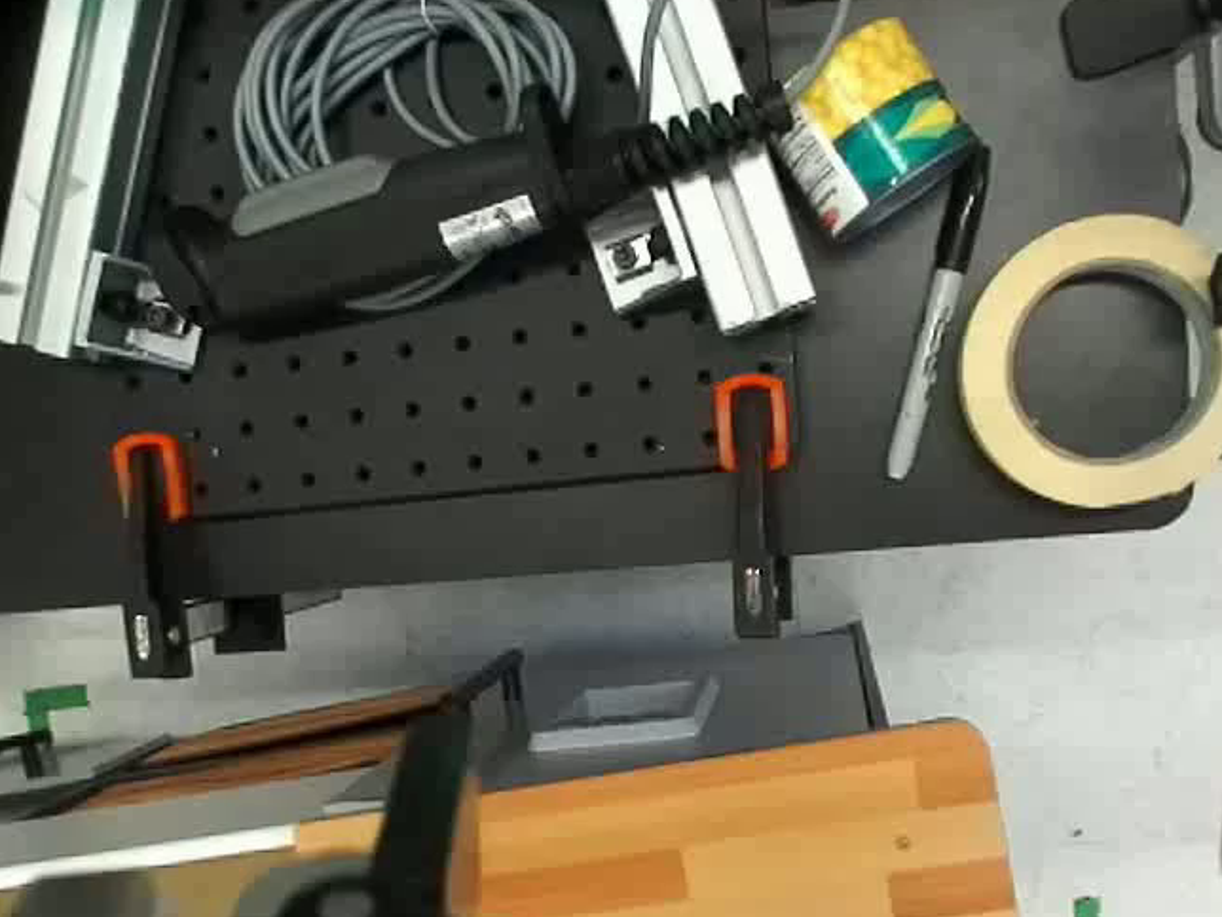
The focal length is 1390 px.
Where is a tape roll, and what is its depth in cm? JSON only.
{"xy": [1004, 363], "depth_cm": 53.7}
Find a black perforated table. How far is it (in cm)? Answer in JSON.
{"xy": [482, 403], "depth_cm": 58.5}
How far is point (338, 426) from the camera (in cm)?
59.9
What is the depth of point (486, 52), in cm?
56.4
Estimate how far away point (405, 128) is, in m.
0.578
